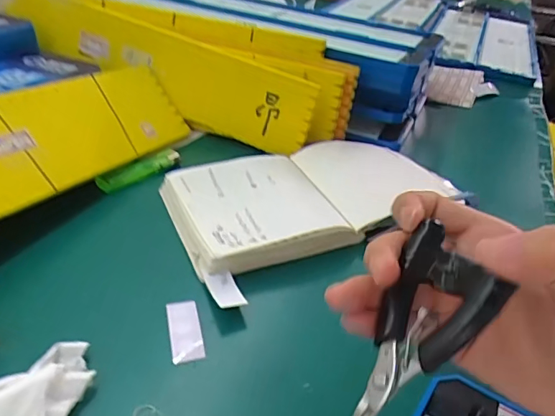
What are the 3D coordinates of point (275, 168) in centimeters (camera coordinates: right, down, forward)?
(-0.2, -3.5, 43.5)

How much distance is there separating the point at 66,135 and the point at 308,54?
25.6 cm

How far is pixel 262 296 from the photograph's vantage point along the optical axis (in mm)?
336

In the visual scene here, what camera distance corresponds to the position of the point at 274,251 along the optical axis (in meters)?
0.35

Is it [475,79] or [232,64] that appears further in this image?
[475,79]

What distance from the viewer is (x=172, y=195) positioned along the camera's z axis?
0.40 m

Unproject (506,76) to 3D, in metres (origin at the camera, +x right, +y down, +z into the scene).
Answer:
(0.337, -0.194, 0.695)

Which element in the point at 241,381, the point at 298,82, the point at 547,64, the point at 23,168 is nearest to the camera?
the point at 241,381

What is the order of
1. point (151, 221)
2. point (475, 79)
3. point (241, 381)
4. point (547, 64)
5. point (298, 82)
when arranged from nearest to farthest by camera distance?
point (241, 381)
point (151, 221)
point (298, 82)
point (475, 79)
point (547, 64)

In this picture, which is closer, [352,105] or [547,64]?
[352,105]

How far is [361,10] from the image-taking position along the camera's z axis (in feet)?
3.40

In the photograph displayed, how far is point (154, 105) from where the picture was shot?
499 millimetres

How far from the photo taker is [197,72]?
496 millimetres

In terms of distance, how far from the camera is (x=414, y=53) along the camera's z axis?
564mm

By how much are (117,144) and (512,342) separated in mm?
354

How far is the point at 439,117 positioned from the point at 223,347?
0.47 meters

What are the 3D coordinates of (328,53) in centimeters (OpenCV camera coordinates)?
(5.5, -16.8, 52.2)

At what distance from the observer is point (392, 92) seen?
20.18 inches

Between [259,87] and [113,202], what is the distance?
0.584 ft

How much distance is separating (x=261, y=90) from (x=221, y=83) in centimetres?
4.4

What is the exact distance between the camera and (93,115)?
1.405ft

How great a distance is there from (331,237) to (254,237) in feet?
0.20

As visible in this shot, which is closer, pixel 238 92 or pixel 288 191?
pixel 288 191
